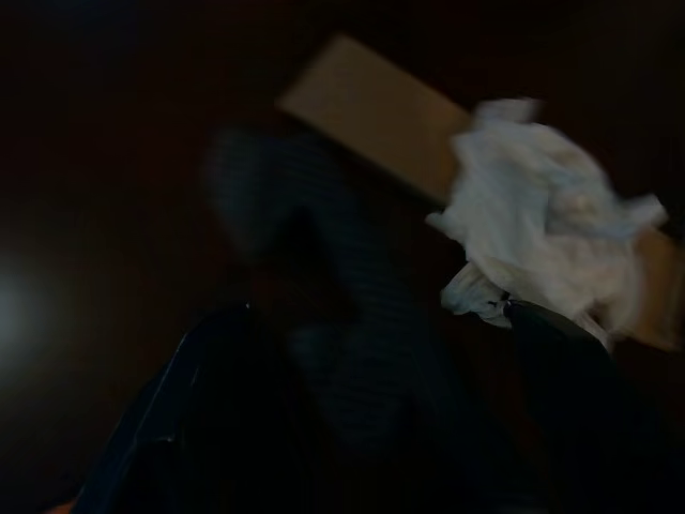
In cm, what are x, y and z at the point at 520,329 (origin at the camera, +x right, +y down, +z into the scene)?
(3.8, 1.7, 9.4)

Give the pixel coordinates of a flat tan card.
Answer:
(376, 114)

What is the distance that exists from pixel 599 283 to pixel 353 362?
0.278 feet

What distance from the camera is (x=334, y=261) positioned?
12.3 cm

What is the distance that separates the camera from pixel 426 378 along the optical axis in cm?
7.4

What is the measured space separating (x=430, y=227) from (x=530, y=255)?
31mm

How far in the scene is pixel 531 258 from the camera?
13.0 cm

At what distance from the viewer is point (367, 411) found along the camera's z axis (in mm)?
104

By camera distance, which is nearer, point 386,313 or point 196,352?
point 196,352

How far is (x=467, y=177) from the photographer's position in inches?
5.51

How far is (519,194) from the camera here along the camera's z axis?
0.446ft

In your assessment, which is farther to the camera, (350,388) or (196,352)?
(350,388)

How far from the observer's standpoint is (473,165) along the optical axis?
141 mm

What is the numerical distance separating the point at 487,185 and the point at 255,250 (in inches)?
2.98

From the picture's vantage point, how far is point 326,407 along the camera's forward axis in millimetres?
106

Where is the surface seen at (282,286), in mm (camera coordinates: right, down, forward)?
(-18, 10, 123)

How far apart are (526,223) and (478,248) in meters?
0.017
